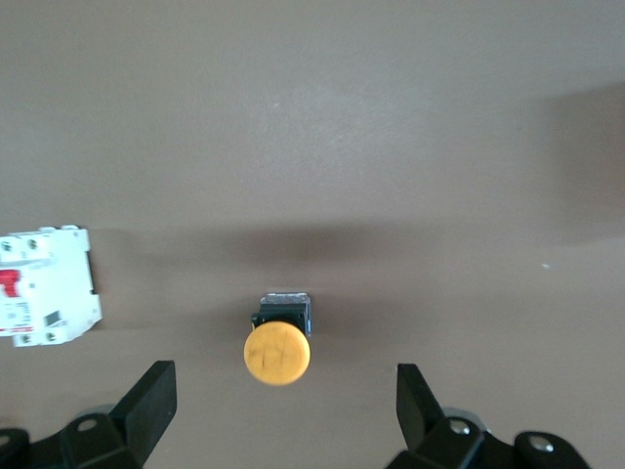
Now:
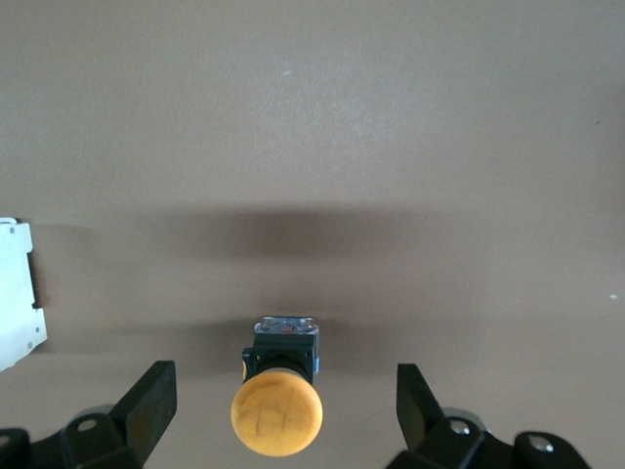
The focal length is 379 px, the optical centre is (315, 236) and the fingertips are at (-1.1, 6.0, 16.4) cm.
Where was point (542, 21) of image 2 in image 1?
[469, 55]
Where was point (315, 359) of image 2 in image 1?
[307, 320]
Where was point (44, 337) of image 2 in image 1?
[100, 316]
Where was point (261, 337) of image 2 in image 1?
[265, 306]
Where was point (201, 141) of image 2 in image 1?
[214, 160]
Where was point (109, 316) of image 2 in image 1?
[150, 298]
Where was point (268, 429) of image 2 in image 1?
[270, 363]
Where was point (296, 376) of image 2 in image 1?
[289, 325]
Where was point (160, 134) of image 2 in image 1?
[183, 156]
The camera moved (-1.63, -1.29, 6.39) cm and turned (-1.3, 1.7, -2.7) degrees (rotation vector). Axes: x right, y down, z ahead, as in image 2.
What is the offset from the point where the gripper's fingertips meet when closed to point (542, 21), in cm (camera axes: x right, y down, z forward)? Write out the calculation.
Same point in image 1: (469, 55)
Lens distortion: small
Corrected for the turn = (469, 55) rotated by (1.3, -1.7, 2.7) degrees = (466, 54)
Disparity in x = 466 - 542 = -76 px
Pixels from centre = 466 - 315 = 151 px
Depth = (focal length × move right - pixels from centre × move ahead) / disparity = (379 × (-1.63) - 151 × 6.39) / (-76) = (-617.77 - 964.89) / (-76) = -1582.66 / (-76) = 20.8 cm
Right of the camera ≈ 12.6 cm
Down from the camera ≈ -11.9 cm
Offset = (right, down, depth) - fingertips = (12.6, -11.9, 20.8) - (-1.1, 6.0, 16.4) = (13.7, -17.9, 4.4) cm
If I closed now, would that point be between the fingertips? no
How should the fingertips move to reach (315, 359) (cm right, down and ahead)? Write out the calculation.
Same point in image 1: (307, 320)
Lens distortion: small
Corrected for the turn = (307, 320) rotated by (1.3, -1.7, 2.7) degrees = (292, 310)
Disparity in y = 310 - 359 = -49 px
Pixels from centre = 310 - 236 = 74 px
Depth = (focal length × move down - pixels from centre × move ahead) / disparity = (379 × (-1.29) - 74 × 6.39) / (-49) = (-488.91 - 472.86) / (-49) = -961.77 / (-49) = 19.6 cm
Right of the camera = (x - centre x) × depth / focal length = (315 - 315) × 19.6 / 379 = 0.0 cm
Down from the camera = (y - centre y) × depth / focal length = (359 - 236) × 19.6 / 379 = 6.4 cm
Offset = (right, down, depth) - fingertips = (0.0, 6.4, 19.6) - (-1.1, 6.0, 16.4) = (1.1, 0.4, 3.2) cm
If I closed now, would that point be between the fingertips? no
